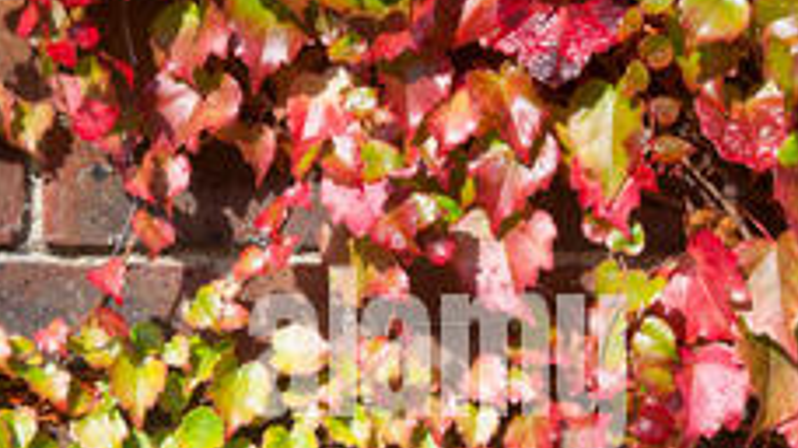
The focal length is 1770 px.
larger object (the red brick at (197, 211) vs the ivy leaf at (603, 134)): The red brick
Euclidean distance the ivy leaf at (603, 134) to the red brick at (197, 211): 0.33 meters
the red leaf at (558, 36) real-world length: 0.10 meters
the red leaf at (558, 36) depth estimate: 1.36 meters
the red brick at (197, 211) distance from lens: 1.41 meters
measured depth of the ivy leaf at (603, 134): 1.37 meters
